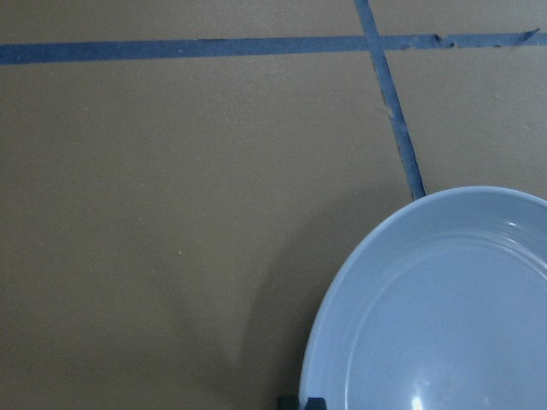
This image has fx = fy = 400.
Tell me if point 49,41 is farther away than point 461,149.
no

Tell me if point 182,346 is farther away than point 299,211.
no

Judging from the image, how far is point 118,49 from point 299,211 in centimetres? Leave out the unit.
11.7

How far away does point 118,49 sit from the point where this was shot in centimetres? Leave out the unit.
19.0

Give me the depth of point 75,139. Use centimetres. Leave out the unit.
17.4

